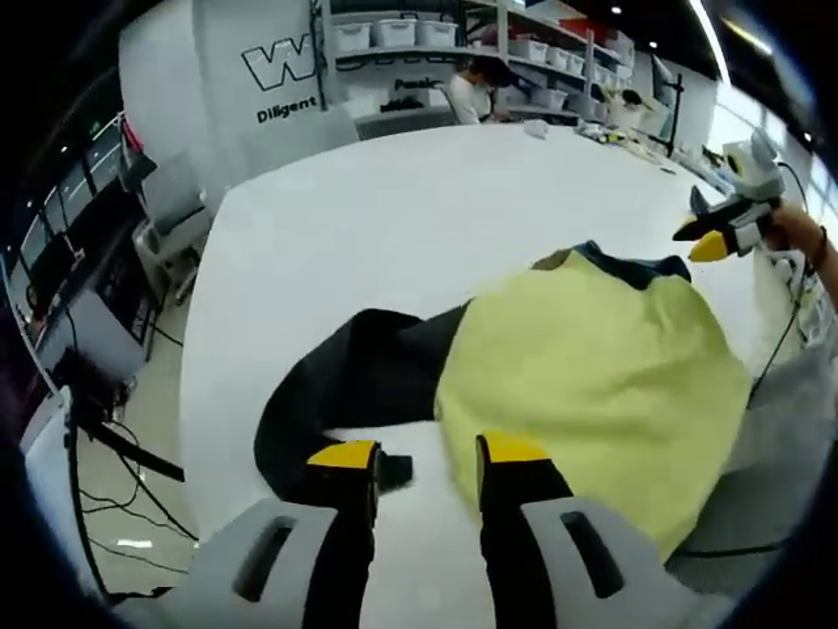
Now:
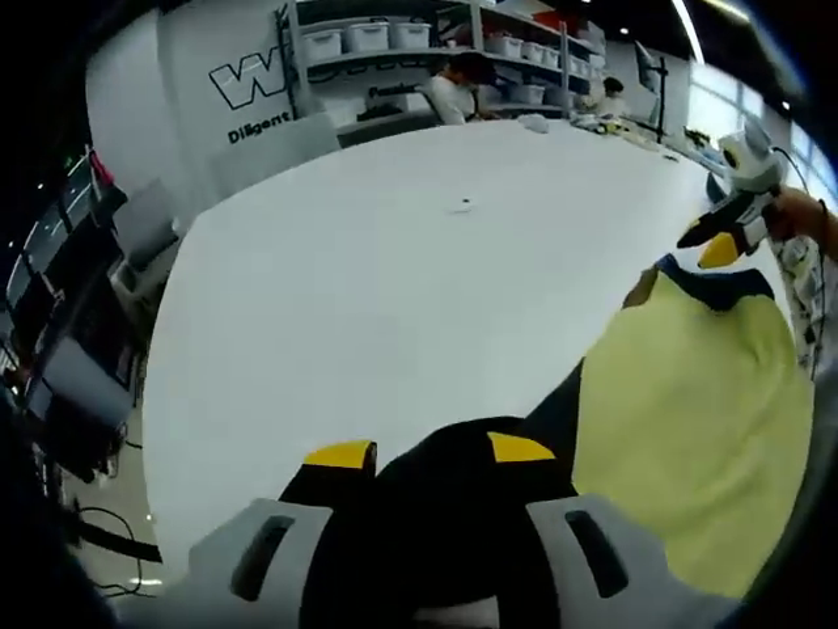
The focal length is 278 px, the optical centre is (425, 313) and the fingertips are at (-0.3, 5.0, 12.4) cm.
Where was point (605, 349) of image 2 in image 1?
[500, 296]
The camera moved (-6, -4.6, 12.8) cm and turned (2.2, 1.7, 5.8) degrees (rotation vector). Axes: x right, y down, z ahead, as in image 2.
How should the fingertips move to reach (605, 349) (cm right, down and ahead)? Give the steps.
Match in image 1: (500, 296)
Lens distortion: too large to triangulate
Estimated depth ≈ 17.5 cm
Right of the camera ≈ 13.4 cm
Down from the camera ≈ 2.6 cm
From the fingertips = (right, down, depth) − fingertips = (13.4, 2.6, 17.5) − (-0.3, 5.0, 12.4) = (13.7, -2.4, 5.1) cm
Between the fingers? no
